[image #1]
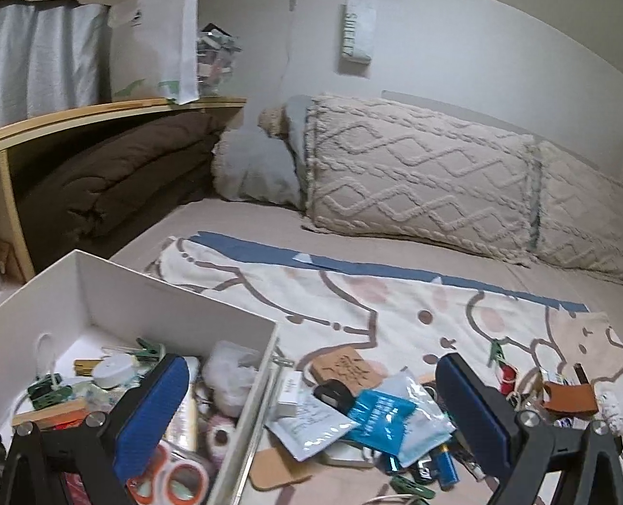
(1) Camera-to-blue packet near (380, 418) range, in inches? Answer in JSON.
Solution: {"answer_in": 9.9}
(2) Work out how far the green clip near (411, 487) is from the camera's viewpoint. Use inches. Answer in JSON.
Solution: {"answer_in": 7.6}
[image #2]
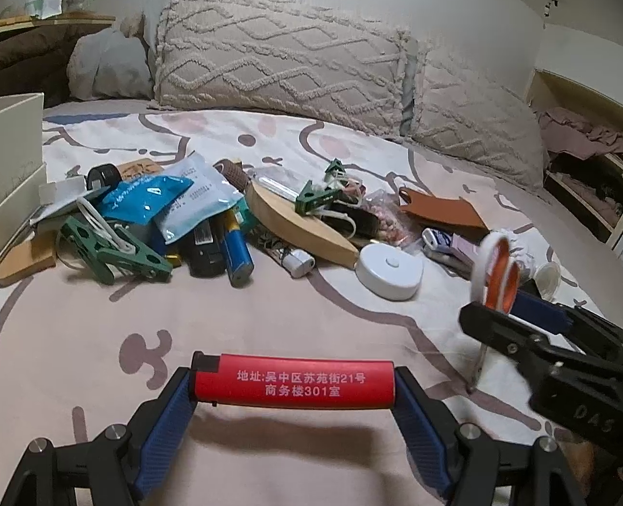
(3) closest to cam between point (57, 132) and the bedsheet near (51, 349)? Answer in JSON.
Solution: {"answer": "bedsheet near (51, 349)"}
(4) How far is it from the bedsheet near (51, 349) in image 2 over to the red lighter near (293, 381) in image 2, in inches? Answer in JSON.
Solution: {"answer_in": 5.2}
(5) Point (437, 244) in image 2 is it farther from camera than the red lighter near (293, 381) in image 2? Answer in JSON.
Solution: {"answer": true}
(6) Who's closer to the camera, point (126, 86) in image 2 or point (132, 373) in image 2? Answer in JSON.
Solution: {"answer": "point (132, 373) in image 2"}
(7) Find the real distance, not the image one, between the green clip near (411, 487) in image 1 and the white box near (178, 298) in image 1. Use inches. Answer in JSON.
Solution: {"answer_in": 11.2}
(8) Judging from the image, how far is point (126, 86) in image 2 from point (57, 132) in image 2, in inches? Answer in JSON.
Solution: {"answer_in": 16.1}
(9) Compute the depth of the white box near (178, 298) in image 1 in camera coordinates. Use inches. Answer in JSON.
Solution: {"answer_in": 10.2}
